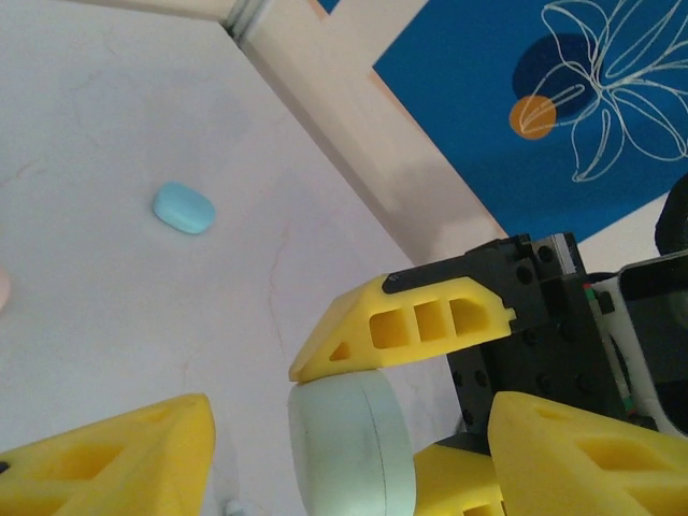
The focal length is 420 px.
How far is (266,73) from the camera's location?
2.468ft

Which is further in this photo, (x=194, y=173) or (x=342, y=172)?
(x=342, y=172)

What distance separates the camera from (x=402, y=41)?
64.8 cm

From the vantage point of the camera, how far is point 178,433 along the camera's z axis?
79mm

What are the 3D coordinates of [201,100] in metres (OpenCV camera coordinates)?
(-0.191, -0.210, 0.563)

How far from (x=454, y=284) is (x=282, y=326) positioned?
1.125ft

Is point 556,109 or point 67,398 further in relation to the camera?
point 556,109

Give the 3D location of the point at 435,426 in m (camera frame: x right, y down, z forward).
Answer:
(0.111, 0.206, 0.513)

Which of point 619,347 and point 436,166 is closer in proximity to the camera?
point 619,347

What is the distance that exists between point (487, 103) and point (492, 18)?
0.367ft

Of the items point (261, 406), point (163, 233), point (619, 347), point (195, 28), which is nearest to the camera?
point (619, 347)

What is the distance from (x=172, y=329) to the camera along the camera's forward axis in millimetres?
366

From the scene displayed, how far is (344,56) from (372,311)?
0.682 meters

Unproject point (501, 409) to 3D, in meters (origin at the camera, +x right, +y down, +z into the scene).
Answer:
(0.033, 0.032, 0.088)

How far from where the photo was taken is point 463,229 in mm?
701

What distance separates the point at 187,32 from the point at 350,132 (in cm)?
29.6

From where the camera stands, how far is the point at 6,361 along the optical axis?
0.920 feet

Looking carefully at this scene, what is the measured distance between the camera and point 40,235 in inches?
13.27

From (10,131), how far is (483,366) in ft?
1.414

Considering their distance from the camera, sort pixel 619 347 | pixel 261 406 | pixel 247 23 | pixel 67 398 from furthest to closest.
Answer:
1. pixel 247 23
2. pixel 261 406
3. pixel 67 398
4. pixel 619 347

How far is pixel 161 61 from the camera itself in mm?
552

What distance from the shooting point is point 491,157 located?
643 millimetres

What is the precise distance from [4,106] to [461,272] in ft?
1.461
